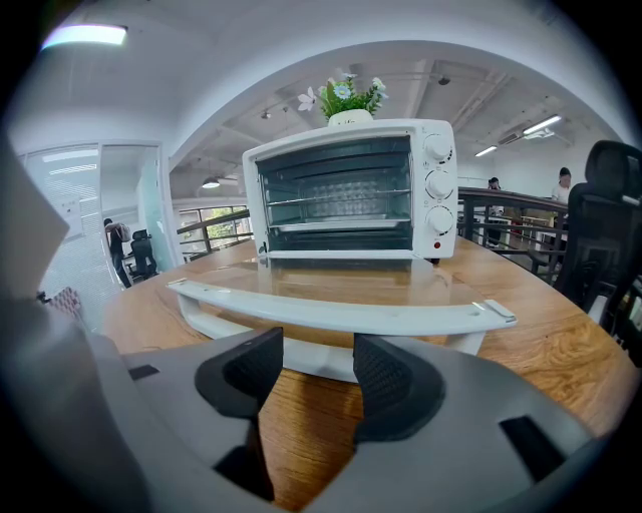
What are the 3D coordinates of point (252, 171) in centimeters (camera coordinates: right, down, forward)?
(-15.1, -17.9, 29.2)

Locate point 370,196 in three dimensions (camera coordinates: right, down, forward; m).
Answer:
(0.160, -0.181, 0.456)

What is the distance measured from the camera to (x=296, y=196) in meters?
0.477

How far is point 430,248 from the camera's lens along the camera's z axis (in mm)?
246

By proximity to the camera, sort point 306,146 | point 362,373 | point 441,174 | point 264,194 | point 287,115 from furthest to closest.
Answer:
point 287,115, point 264,194, point 306,146, point 441,174, point 362,373

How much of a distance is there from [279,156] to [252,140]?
4.792 metres

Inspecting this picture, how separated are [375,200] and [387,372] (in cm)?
48.0

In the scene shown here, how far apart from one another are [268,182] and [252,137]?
465.9cm

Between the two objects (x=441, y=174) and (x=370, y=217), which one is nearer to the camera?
(x=441, y=174)

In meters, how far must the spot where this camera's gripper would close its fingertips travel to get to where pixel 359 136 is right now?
0.291

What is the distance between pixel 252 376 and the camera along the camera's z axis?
62mm

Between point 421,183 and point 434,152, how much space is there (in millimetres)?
59

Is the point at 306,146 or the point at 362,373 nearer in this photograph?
the point at 362,373

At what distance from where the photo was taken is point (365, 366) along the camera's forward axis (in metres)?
0.078

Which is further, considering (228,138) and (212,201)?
(212,201)

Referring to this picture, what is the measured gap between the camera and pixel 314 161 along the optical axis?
0.311 metres

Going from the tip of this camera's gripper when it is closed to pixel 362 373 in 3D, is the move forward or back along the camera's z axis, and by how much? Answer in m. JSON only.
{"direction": "back", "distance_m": 0.028}

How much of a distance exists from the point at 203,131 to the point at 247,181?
445.8 centimetres

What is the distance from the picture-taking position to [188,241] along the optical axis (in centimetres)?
192.0

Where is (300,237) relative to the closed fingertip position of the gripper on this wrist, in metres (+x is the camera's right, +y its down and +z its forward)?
(-0.041, -0.088, 0.239)

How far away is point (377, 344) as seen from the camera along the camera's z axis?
0.073 meters

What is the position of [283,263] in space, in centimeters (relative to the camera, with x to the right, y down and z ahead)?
(-6.3, 1.7, 24.6)

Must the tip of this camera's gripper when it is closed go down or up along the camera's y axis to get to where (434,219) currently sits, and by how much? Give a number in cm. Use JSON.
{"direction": "up", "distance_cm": 11.2}

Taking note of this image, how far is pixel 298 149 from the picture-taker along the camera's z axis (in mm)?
259

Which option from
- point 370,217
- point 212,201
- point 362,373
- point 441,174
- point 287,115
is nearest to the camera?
point 362,373

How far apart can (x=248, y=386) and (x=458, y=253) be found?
0.485 meters

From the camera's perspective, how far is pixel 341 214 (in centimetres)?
50.2
